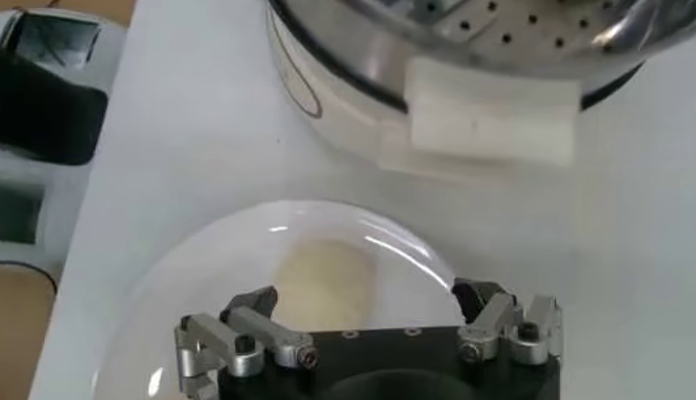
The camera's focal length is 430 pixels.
* **camera-to-surface at (140, 120) distance:** 38.1 centimetres
* **extra camera distance the surface at (569, 174) compared to the surface at (102, 250):** 7.4 centimetres
* **true distance the surface at (569, 174) to the surface at (198, 90):** 36.8 centimetres
* **estimated depth of the surface at (198, 90):** 39.6 centimetres
* **range to the surface at (667, 211):** 43.0 centimetres
* **the surface at (127, 92) camera depth:** 38.5 centimetres
